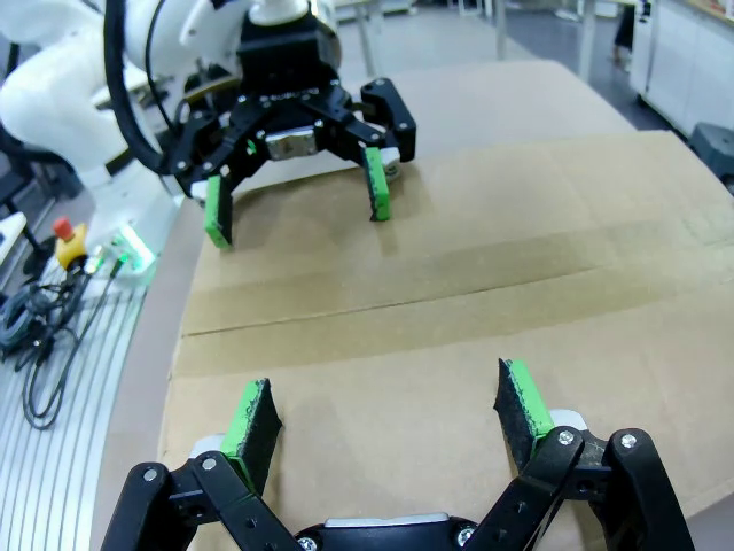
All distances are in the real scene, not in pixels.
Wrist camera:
the spot at pixel (21,355) ↔ the spot at pixel (610,24) distance	523.5 cm.
camera-to-spot at pixel (458,26) distance	320.1 cm.
spatial distance the spot at pixel (174,273) to the spot at pixel (155,352)	9.8 cm.
the spot at pixel (21,355) z-depth	54.1 cm.
the spot at pixel (259,297) distance from viewpoint	20.2 cm.
the spot at pixel (479,414) camera distance	14.3 cm.
depth of the spot at pixel (610,24)	337.5 cm.
far object the spot at pixel (155,352) vs the spot at pixel (174,273)	The spot at pixel (174,273).
